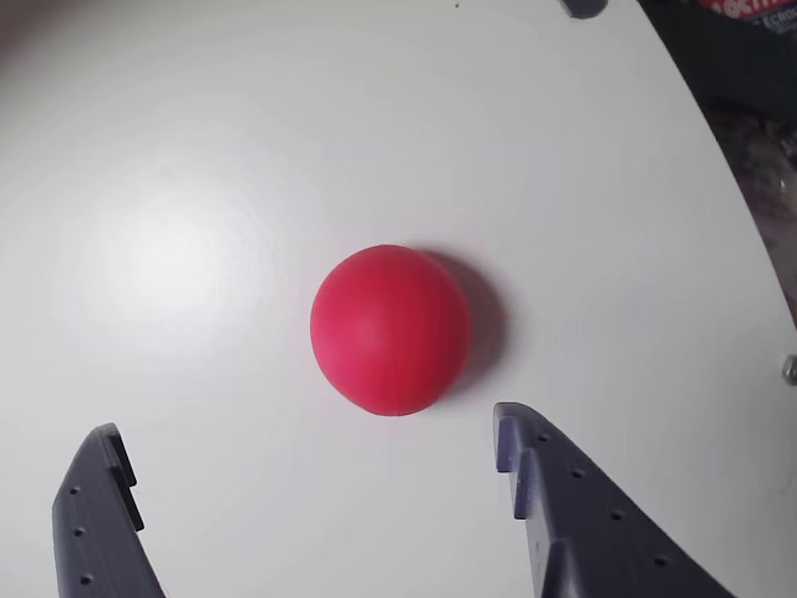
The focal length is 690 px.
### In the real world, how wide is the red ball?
Roughly 5.9 cm.

